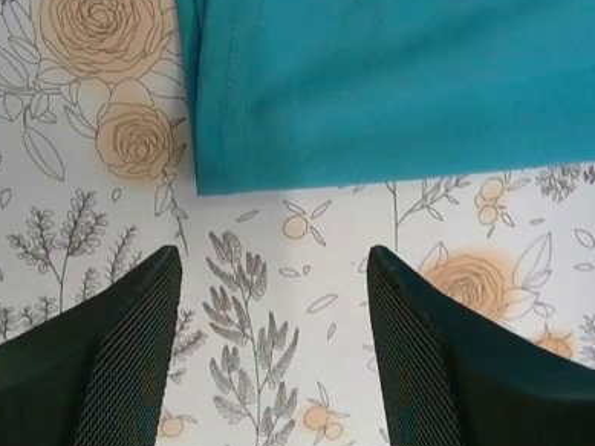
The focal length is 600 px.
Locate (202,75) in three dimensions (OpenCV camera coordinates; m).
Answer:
(-0.030, -0.047, 0.186)

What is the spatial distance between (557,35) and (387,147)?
0.229 ft

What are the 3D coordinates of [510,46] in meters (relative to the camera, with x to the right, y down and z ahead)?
(0.073, -0.061, 0.204)

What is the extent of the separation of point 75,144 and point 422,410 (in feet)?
0.493

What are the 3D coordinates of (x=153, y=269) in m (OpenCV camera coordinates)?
(-0.030, 0.010, 0.124)

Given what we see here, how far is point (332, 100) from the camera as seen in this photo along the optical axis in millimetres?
200

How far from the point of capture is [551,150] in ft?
0.727

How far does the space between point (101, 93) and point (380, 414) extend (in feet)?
0.575

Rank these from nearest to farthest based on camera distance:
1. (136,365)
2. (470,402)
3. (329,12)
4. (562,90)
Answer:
(470,402) → (136,365) → (329,12) → (562,90)

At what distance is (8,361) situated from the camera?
79 mm

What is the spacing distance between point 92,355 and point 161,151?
12.8 cm

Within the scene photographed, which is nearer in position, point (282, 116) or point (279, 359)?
point (282, 116)

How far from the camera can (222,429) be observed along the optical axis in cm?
25.4

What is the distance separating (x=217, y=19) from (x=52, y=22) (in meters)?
0.052

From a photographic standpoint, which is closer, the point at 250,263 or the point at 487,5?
the point at 487,5

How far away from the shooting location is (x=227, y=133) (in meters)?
0.195

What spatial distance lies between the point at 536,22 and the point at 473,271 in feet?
0.322

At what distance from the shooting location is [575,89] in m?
0.214

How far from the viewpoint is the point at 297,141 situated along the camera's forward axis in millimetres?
203

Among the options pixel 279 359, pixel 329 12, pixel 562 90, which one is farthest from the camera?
pixel 279 359

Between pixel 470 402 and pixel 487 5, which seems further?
pixel 487 5

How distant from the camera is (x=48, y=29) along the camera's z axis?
0.181 m

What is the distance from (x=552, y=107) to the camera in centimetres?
21.6
